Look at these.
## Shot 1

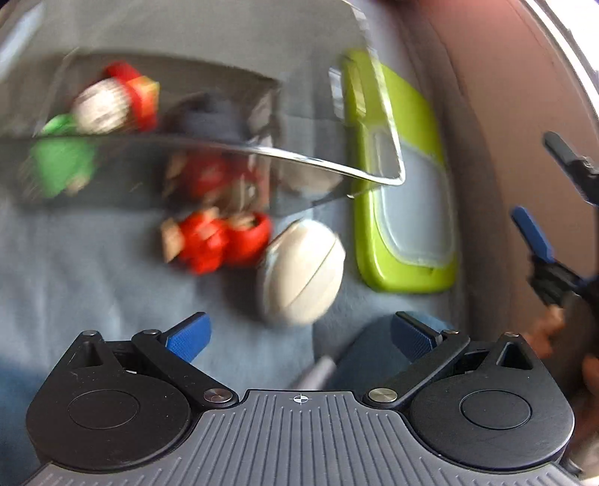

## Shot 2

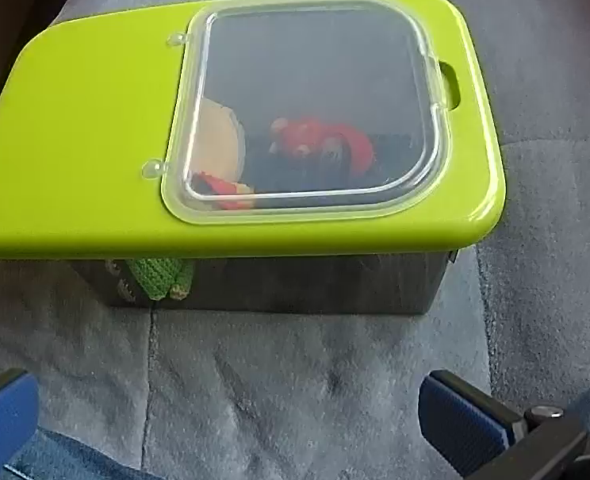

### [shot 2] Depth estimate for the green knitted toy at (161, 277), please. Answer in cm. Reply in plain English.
46.6 centimeters or so.

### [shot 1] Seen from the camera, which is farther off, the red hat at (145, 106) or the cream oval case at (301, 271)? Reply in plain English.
The cream oval case lies farther out.

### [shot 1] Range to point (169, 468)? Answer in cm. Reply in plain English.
I'd say 3.5 centimeters.

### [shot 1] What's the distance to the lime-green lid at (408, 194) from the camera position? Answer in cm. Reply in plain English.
Its depth is about 35.8 centimeters.

